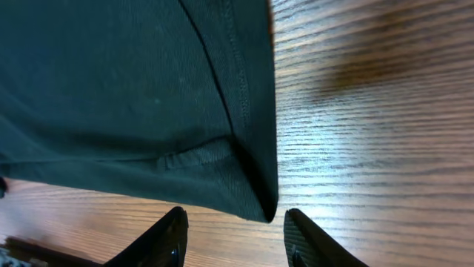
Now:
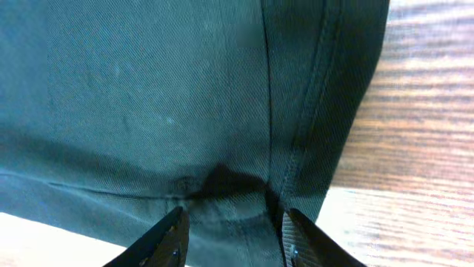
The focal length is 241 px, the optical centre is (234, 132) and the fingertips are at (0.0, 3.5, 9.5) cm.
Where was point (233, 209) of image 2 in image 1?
[209, 154]
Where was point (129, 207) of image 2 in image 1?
[144, 167]
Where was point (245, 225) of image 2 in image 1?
[218, 164]
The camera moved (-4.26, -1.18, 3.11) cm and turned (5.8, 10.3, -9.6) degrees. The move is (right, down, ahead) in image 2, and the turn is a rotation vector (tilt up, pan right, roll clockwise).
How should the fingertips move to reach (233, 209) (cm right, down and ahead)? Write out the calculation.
Same point in image 1: (209, 154)
Lens distortion: small
Corrected for the turn = (209, 154) rotated by (-5.8, -10.3, 9.6) degrees = (158, 172)
Disparity in x = 158 - 233 = -75 px
Pixels from centre = 158 - 234 = -76 px
Depth = (focal length * move right - pixels from centre * move ahead) / disparity = (241 * (-4.26) - (-76) * 3.11) / (-75) = (-1026.66 - (-236.36)) / (-75) = -790.3 / (-75) = 10.5 cm
Right of the camera = (x - centre x) * depth / focal length = (233 - 234) * 10.5 / 241 = 0.0 cm
Down from the camera = (y - centre y) * depth / focal length = (209 - 132) * 10.5 / 241 = 3.4 cm
From the fingertips = (right, down, depth) - fingertips = (0.0, 3.4, 10.5) - (0.0, 3.5, 9.5) = (0.0, -0.1, 1.0) cm
Between the fingers? maybe
